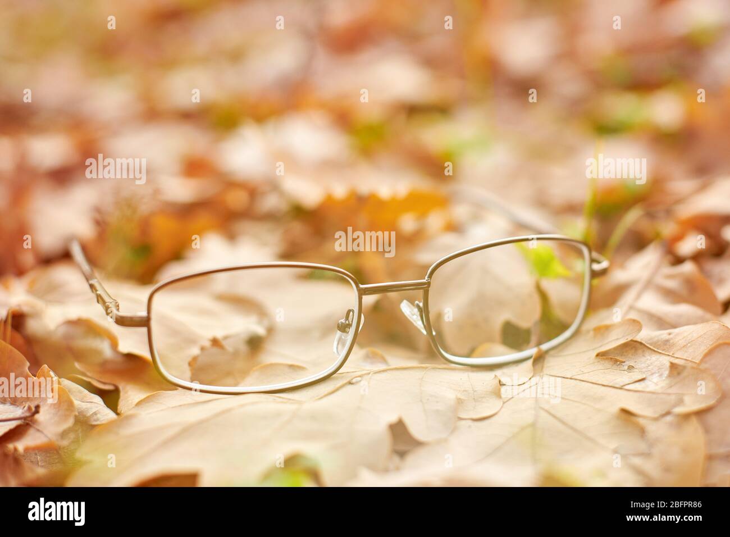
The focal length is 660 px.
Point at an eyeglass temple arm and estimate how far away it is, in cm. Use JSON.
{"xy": [521, 220], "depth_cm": 21.5}
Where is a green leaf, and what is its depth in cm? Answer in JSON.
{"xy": [544, 260], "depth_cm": 18.2}
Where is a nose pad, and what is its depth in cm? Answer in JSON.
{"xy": [345, 332], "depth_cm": 16.3}
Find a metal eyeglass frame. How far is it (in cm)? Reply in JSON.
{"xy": [361, 289], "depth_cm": 16.7}
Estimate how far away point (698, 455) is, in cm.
12.5
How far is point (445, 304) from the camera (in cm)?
17.3
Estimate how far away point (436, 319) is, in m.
0.17
